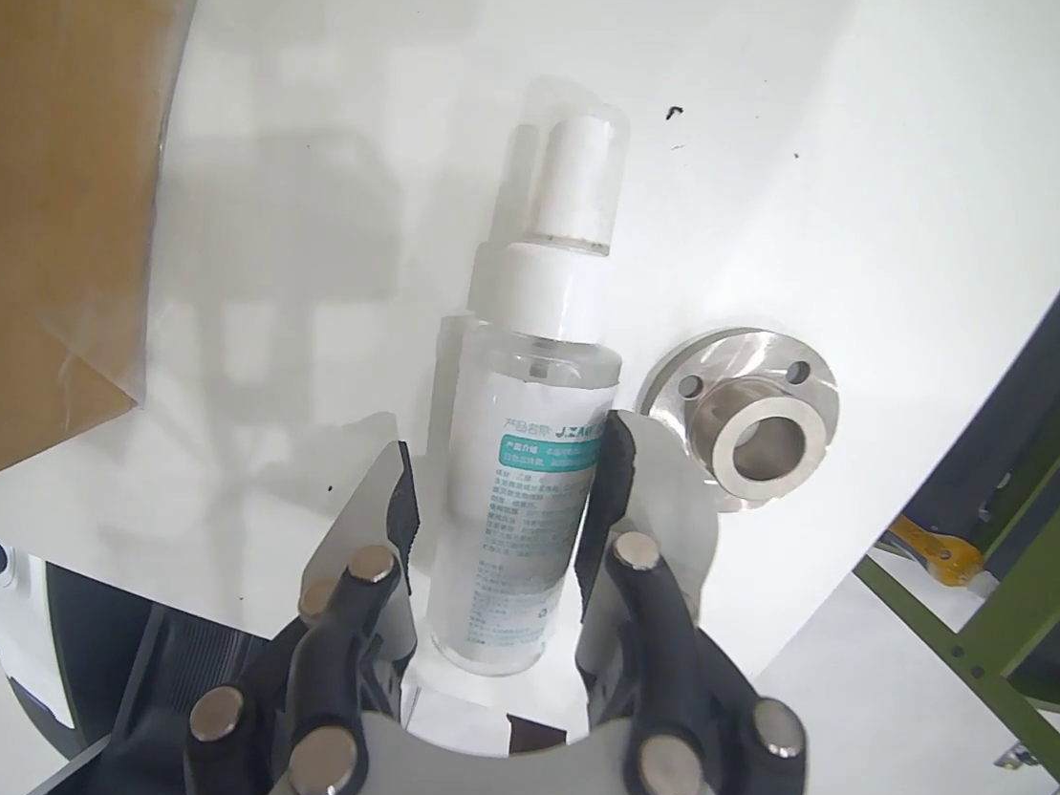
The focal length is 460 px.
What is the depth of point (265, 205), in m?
0.121
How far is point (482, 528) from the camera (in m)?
0.110
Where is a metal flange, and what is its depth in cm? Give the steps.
Pixel: (751, 401)
Edges: (696, 340), (806, 478)
Size in the image = sqrt((806 - 696)**2 + (478 - 340)**2) = 176 px
Real size ~ 4.7 cm
Depth = focal length * real size / size in the image = 460 * 4.7 / 176 = 12.3 cm
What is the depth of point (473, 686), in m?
0.187
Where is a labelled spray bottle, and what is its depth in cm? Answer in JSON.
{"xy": [539, 376], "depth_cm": 9.7}
